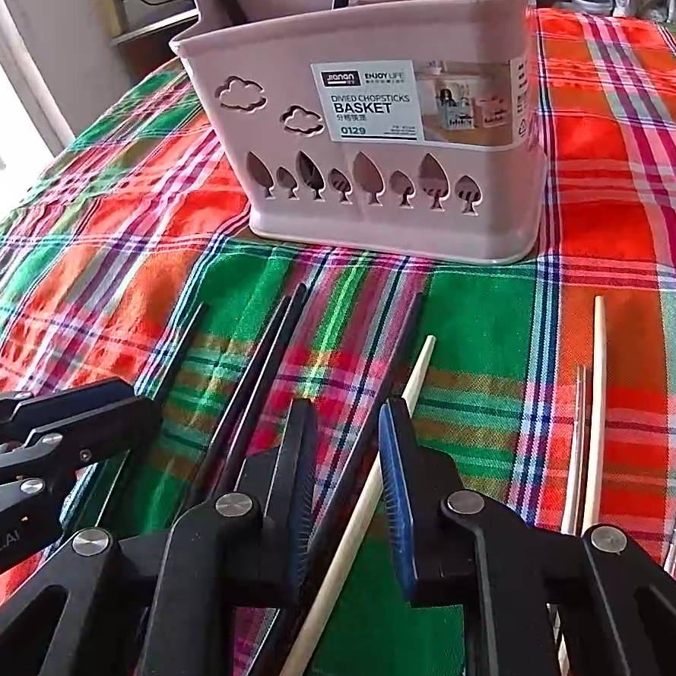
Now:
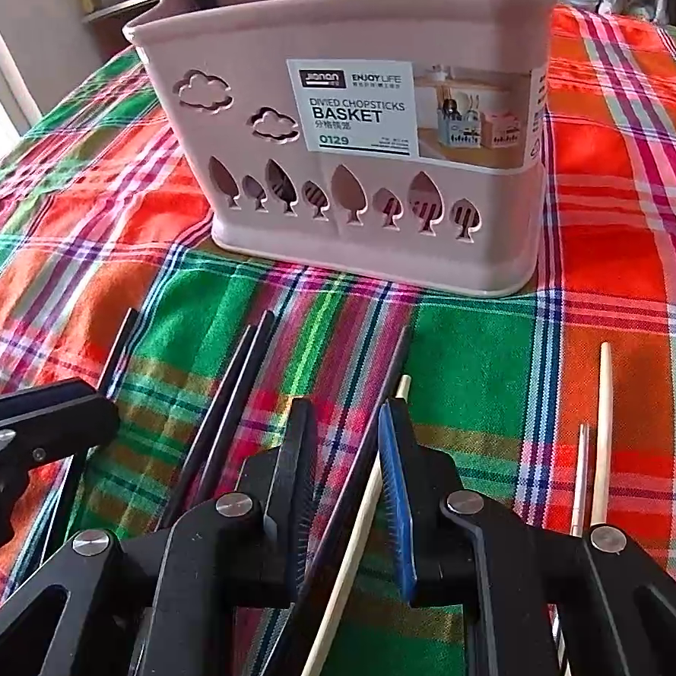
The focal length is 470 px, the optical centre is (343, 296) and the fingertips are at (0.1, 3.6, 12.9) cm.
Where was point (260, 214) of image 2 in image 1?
[292, 201]
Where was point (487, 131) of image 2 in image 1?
[478, 113]
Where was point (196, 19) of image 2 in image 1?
[233, 33]
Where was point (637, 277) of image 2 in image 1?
[628, 241]
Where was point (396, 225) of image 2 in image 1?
[410, 204]
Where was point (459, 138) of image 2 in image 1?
[456, 122]
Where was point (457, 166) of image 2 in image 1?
[457, 147]
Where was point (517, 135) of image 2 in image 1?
[504, 116]
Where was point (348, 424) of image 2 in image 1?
[371, 372]
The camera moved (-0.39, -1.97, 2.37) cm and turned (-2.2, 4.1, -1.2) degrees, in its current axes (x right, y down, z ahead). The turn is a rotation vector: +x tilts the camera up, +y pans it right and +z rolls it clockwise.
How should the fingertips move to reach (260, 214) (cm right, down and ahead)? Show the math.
Same point in image 1: (292, 201)
Lens distortion: small
Corrected for the turn = (292, 201) rotated by (2.2, -4.1, 1.2) degrees = (259, 180)
Parallax in y = 180 - 214 = -34 px
Pixels from centre = 180 - 296 = -116 px
Depth = (focal length * move down - pixels from centre * move ahead) / parallax = (470 * (-1.97) - (-116) * 2.37) / (-34) = (-925.9 - (-274.92)) / (-34) = -650.98 / (-34) = 19.1 cm
Right of the camera = (x - centre x) * depth / focal length = (260 - 343) * 19.1 / 470 = -3.4 cm
Down from the camera = (y - centre y) * depth / focal length = (214 - 296) * 19.1 / 470 = -3.3 cm
Offset = (right, down, depth) - fingertips = (-3.4, -3.3, 19.1) - (0.1, 3.6, 12.9) = (-3.5, -6.9, 6.2) cm
Between the fingers? no
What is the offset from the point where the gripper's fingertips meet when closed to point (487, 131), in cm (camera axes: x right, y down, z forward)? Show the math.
Same point in image 1: (478, 113)
Lens distortion: too large to triangulate
Depth by eye ~ 12.1 cm
Right of the camera ~ 4.0 cm
Down from the camera ~ -4.6 cm
Offset = (right, down, depth) - fingertips = (4.0, -4.6, 12.1) - (0.1, 3.6, 12.9) = (3.9, -8.2, -0.8) cm
Between the fingers? no
